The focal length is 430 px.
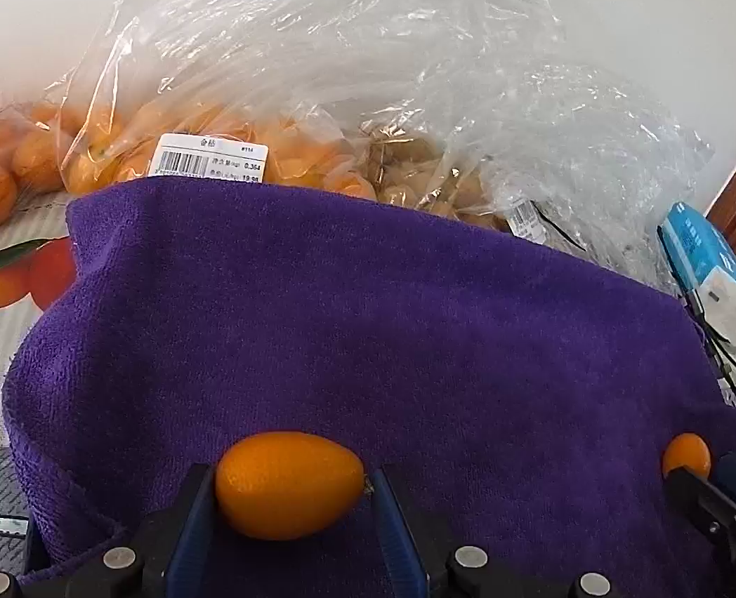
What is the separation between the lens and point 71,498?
7.6cm

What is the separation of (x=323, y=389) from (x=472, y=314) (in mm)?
88

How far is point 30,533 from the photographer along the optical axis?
0.071 meters

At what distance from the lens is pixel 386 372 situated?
0.538 feet

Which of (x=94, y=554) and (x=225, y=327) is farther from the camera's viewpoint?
(x=225, y=327)

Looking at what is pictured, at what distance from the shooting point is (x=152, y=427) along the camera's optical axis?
0.117m

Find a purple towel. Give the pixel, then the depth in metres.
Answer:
(372, 334), 0.174 metres

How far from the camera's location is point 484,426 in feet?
0.531

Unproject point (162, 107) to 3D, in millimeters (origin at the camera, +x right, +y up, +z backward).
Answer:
(-99, 103, -189)

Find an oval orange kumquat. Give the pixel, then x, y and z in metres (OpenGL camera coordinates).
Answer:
[288, 510], at (-0.019, -0.052, -0.096)

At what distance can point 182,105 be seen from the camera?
0.193 meters

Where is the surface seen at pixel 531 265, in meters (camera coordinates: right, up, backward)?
(0.083, 0.019, -0.208)

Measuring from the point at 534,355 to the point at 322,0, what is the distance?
0.216 m

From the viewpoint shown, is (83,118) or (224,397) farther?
(83,118)

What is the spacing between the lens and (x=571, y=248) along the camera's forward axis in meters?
0.244

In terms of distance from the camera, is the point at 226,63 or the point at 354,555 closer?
the point at 354,555

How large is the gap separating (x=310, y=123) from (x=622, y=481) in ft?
0.775

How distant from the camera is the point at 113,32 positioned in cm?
16.7

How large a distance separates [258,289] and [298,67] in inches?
5.35
